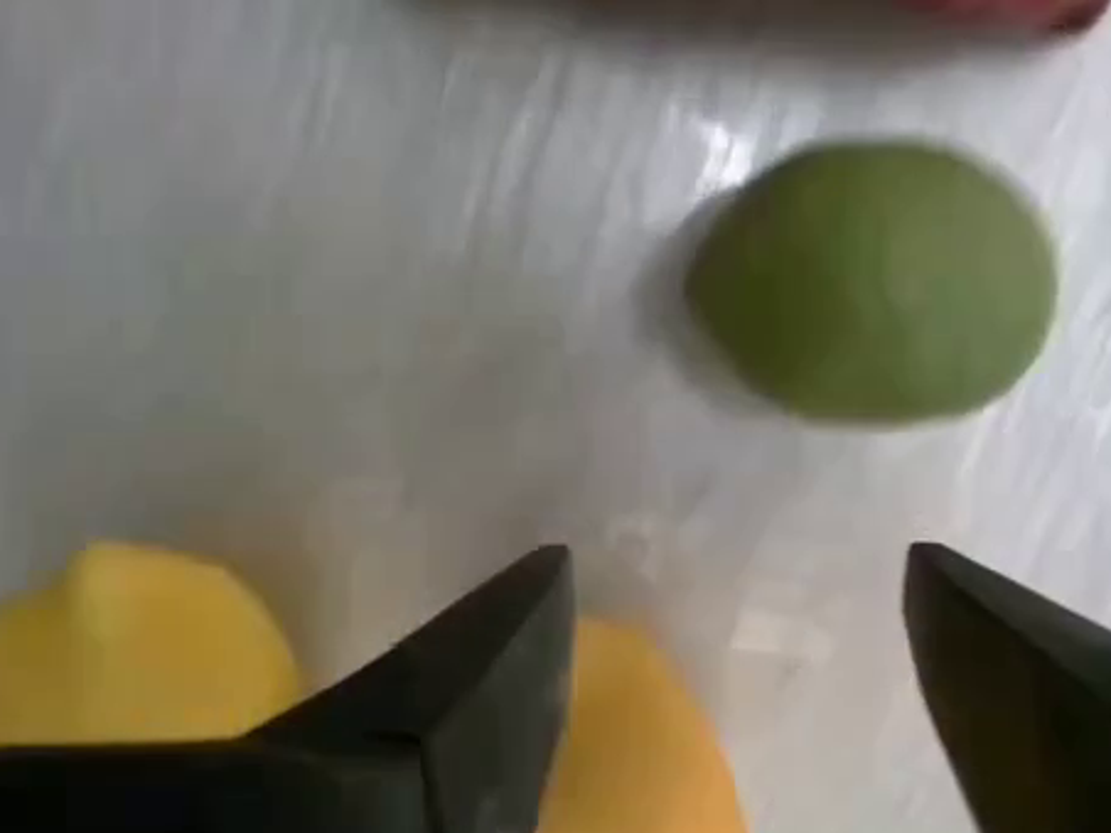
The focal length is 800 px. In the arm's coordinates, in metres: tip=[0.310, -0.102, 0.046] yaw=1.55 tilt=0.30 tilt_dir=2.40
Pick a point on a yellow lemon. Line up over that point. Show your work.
Yellow lemon: pixel (129, 654)
Spot straight below the gripper: (646, 496)
Offset right in the image ≈ -0.080 m
Offset up in the image ≈ -0.009 m
Image right, in the arm's axes = (cos(yaw), sin(yaw)) = (cos(1.55), sin(1.55)) = (0.021, 1.000)
Image up, in the arm's axes = (-sin(yaw), cos(yaw)) = (-1.000, 0.021)
Move = offset right × image right + offset up × image up = -0.080 × (0.021, 1.000) + (-0.009) × (-1.000, 0.021) = (0.007, -0.080) m
Goal = tip + move = (0.310, -0.102) + (0.007, -0.080) = (0.317, -0.182) m
Distance to move = √(0.007² + (-0.080)²) = 0.080 m
Lined up already (within 0.02 m)? 0.080 ≥ 0.02, so no
